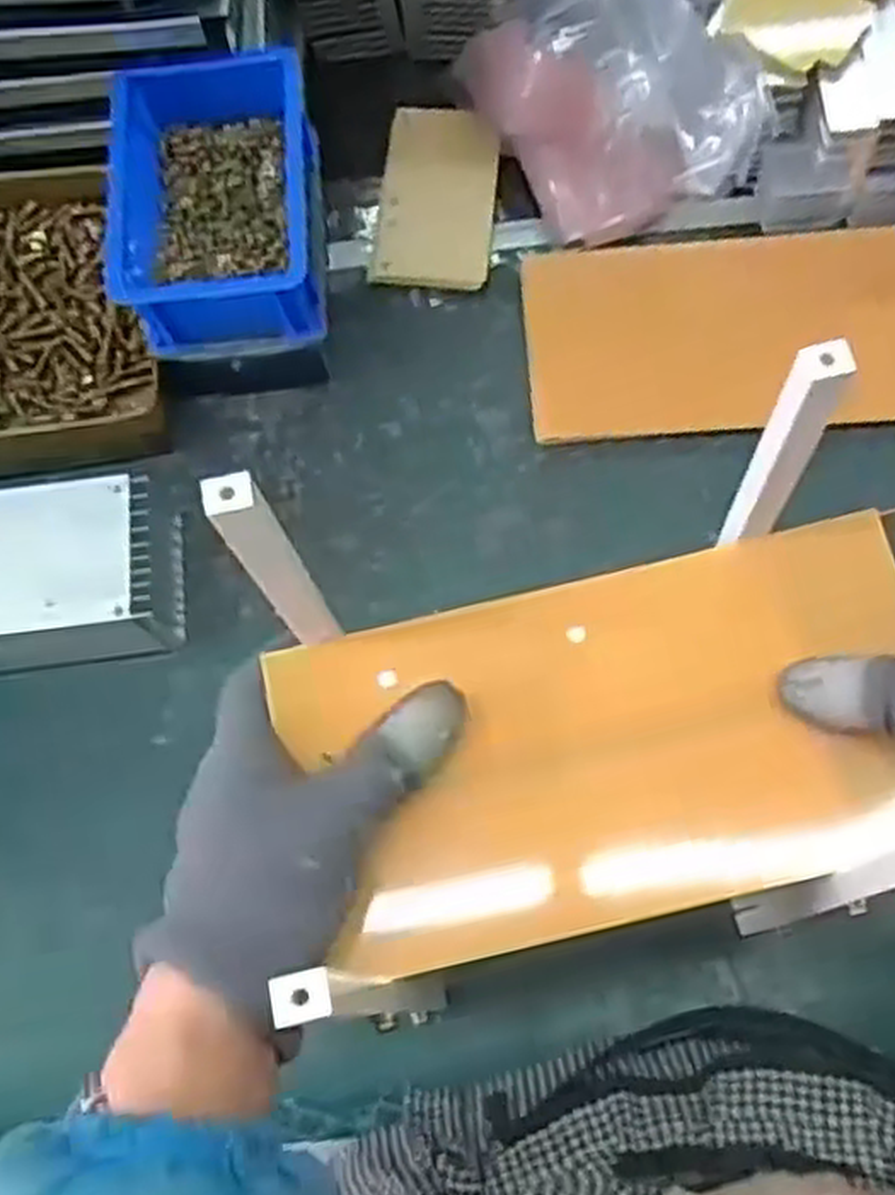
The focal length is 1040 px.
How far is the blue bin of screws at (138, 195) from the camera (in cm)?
54.9
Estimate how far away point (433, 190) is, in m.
0.626
